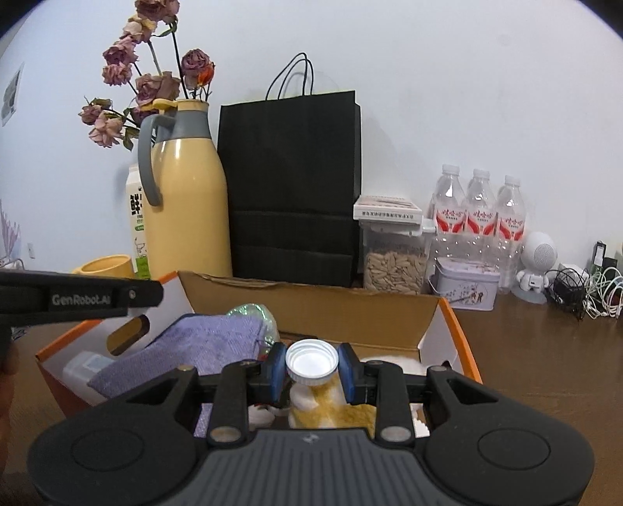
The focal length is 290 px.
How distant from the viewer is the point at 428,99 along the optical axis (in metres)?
0.434

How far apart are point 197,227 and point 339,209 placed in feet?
0.699

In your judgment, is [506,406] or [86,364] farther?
[86,364]

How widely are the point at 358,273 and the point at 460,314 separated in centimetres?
18.9

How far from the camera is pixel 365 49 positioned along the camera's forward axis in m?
0.424

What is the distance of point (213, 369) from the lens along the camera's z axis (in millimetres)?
203

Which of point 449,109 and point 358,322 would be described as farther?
point 449,109

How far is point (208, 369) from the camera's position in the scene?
20.1cm

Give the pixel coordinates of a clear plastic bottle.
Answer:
[253, 311]

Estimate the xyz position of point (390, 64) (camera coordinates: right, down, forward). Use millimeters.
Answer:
(150, -415, 425)

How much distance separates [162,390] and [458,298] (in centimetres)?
43.4

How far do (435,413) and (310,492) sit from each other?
0.050m

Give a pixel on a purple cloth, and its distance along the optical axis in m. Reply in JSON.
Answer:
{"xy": [187, 346], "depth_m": 0.219}

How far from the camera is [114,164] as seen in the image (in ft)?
2.150

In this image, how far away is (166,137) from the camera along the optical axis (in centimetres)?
33.9

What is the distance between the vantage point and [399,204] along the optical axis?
1.345ft

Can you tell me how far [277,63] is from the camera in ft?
1.551

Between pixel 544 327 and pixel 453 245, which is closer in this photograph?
pixel 544 327

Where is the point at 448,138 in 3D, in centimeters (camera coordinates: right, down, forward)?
(25.5, -26.7, 45.3)
